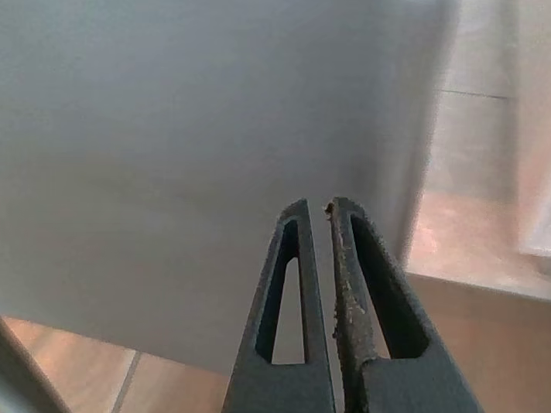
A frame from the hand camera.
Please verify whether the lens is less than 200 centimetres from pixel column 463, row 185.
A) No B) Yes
B) Yes
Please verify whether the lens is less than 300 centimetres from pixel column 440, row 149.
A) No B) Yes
B) Yes
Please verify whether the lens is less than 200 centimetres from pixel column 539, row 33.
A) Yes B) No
A) Yes
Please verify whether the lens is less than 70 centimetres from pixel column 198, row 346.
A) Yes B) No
A) Yes
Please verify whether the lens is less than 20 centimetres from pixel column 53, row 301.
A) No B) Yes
A) No
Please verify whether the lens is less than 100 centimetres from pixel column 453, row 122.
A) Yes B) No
B) No
